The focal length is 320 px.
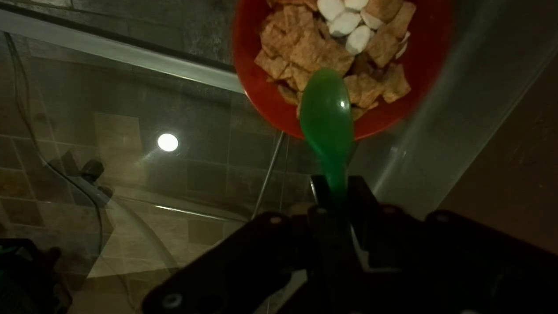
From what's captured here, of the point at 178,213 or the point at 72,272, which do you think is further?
the point at 72,272

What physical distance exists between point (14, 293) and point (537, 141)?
1.711 feet

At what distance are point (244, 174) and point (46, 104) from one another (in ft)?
2.360

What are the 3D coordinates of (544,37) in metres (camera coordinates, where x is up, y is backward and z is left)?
(0.088, -0.238, -0.196)

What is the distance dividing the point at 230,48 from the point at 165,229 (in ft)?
2.855

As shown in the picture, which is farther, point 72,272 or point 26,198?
point 72,272

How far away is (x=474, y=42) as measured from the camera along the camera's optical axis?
24.8cm

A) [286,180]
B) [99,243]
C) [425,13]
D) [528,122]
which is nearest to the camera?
[425,13]

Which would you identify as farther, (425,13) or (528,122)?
(528,122)

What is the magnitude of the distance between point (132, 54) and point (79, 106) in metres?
1.038

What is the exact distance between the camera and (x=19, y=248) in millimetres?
331

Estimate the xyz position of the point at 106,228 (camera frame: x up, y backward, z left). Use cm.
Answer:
(-32.4, -147.5, 78.5)

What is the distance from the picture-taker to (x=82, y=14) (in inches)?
36.79

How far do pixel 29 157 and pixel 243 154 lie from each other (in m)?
0.832

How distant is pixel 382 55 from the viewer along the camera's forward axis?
0.676 feet

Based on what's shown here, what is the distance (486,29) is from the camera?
0.242 m

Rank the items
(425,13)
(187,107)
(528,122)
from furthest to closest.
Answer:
(187,107), (528,122), (425,13)

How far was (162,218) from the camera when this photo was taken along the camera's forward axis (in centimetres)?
140.0

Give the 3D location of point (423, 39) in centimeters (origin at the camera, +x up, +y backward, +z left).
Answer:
(7.2, -19.9, -8.9)

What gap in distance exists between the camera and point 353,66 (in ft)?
0.684

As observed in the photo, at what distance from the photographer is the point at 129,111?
3.652 feet

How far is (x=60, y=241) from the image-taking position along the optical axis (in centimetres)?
151.8

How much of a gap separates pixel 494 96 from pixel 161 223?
4.541 ft
